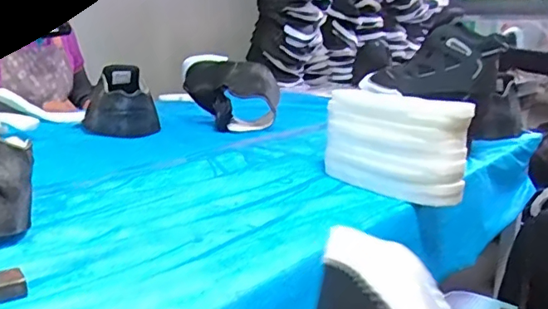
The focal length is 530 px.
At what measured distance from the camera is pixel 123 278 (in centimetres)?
58.6

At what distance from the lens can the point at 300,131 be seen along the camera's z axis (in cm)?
136.4

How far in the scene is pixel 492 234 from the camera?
1165 mm

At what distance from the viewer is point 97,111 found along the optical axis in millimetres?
1234

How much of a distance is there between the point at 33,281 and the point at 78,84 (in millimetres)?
1489

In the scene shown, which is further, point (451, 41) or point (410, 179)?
point (451, 41)

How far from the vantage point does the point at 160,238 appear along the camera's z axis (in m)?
0.695

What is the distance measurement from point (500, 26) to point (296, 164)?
6.409 feet

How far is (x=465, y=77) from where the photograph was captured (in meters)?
1.027

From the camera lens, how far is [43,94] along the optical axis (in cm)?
175.6

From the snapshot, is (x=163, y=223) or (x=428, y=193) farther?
(x=428, y=193)

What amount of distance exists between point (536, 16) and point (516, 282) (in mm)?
1597

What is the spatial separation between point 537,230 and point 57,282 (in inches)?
32.74

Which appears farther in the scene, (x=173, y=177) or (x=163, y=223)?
(x=173, y=177)

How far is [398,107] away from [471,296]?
532 mm

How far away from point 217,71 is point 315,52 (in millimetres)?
855

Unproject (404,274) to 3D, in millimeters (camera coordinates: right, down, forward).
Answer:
(66, 61, 269)

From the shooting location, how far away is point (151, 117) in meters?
1.305

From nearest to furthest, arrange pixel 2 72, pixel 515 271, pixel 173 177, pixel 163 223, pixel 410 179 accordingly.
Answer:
pixel 163 223 < pixel 410 179 < pixel 173 177 < pixel 515 271 < pixel 2 72

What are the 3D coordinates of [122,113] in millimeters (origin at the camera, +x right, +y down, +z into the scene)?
(-349, -95, 1229)

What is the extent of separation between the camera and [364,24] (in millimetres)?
2376

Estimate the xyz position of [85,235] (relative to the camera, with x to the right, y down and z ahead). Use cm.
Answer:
(-24.6, 10.5, 69.5)

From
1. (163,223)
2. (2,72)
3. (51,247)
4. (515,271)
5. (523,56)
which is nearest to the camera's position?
(51,247)
